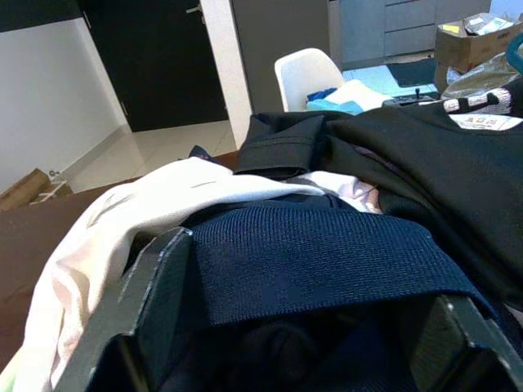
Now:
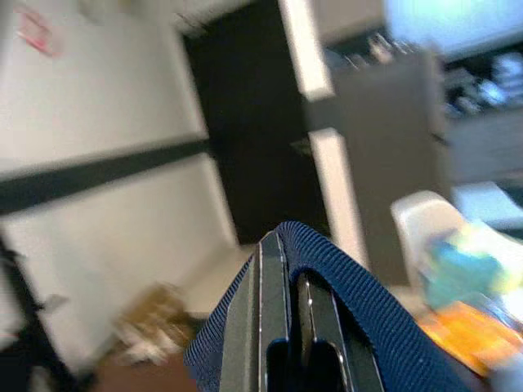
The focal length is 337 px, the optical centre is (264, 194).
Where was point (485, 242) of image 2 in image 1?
[353, 92]
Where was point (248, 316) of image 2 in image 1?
on the gripper
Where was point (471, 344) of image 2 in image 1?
hidden
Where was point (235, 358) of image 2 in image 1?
on the gripper
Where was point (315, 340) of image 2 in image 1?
on the gripper
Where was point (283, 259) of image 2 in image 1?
on the gripper
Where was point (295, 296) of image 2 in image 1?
on the gripper
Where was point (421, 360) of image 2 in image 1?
on the gripper
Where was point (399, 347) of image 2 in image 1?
on the gripper
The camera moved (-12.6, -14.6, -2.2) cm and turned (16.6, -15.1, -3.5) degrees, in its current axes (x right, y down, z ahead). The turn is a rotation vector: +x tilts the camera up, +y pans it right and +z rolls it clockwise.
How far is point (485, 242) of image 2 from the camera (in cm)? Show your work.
Same point in image 1: (353, 92)
Lens distortion: small
Corrected for the turn = (353, 92) rotated by (-16.6, 15.1, 3.5) degrees = (455, 196)
Parallax in y = 196 − 242 = -46 px
Pixels from centre = 196 − 194 = 2 px
Depth = (focal length × move down − pixels from centre × move ahead) ÷ parallax = (337 × (-14.6) − 2 × (-2.2)) ÷ (-46) = (-4920.2 − (-4.4)) ÷ (-46) = -4915.8 ÷ (-46) = 106.9 cm
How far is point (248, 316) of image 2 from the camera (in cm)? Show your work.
Same point in image 1: it moves with the camera, so can't triangulate
Depth ≈ 7.3 cm
